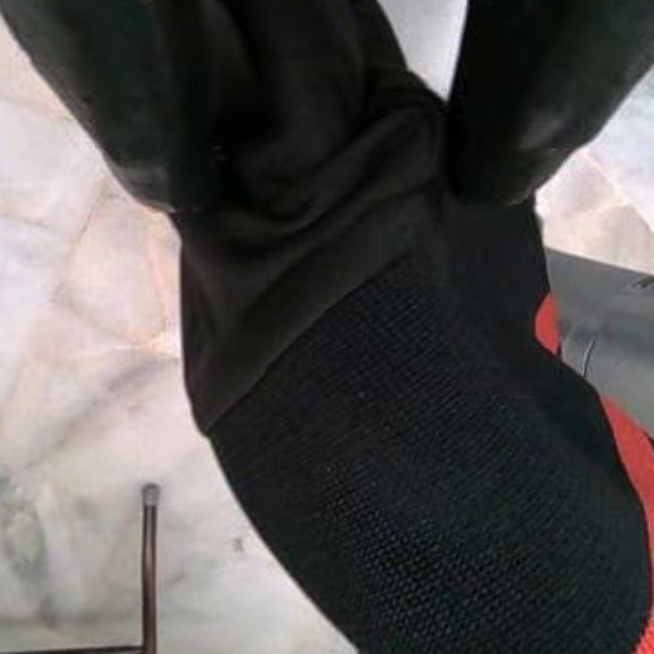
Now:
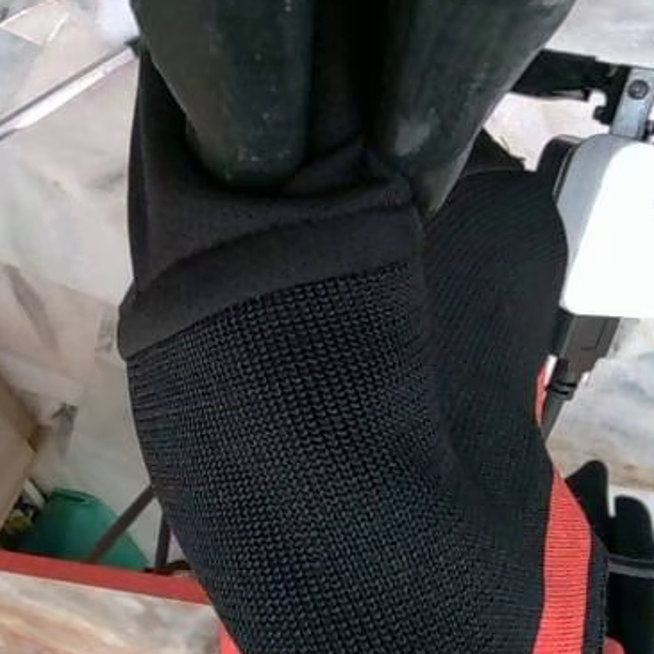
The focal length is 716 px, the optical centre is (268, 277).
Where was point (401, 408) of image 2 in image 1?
on the gripper
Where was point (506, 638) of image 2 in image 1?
on the gripper
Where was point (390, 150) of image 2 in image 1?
on the gripper
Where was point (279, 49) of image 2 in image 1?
on the gripper
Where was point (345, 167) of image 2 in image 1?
on the gripper
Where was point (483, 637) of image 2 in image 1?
on the gripper
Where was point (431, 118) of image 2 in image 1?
on the gripper
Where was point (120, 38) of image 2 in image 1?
out of view
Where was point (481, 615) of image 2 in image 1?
on the gripper
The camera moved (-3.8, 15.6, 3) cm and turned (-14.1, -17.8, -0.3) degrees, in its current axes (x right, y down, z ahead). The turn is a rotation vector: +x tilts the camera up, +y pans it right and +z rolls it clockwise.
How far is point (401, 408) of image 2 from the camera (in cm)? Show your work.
In image 1: it moves with the camera, so can't triangulate
Depth by eye ≈ 8.1 cm
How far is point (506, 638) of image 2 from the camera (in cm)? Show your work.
In image 1: it moves with the camera, so can't triangulate
Depth by eye ≈ 8.5 cm
